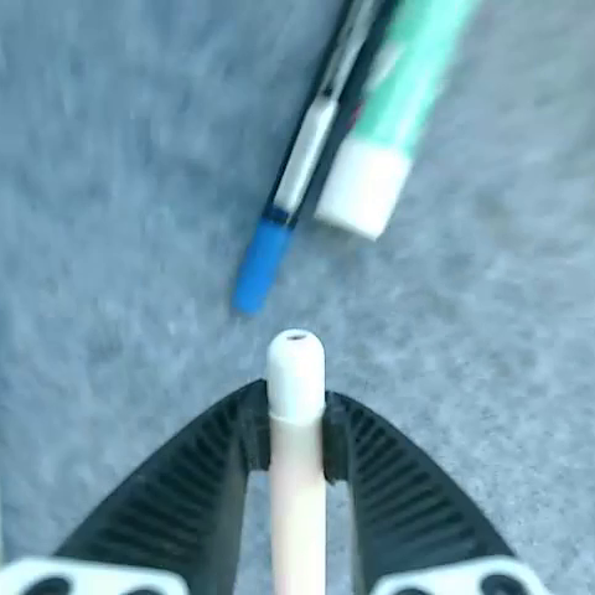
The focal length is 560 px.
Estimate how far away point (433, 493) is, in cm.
9.4
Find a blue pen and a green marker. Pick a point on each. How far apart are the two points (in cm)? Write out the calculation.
Blue pen: pixel (268, 247), depth: about 16.0 cm
Green marker: pixel (372, 166), depth: about 15.5 cm
Difference across the image: about 3.7 cm
Depth difference = 16.0 - 15.5 = 0.5 cm
Straight-line distance = sqrt(difference across the image^2 + depth difference^2) = sqrt(3.7^2 + 0.5^2) = 3.7 cm
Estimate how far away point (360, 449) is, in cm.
10.9
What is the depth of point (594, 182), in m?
0.17
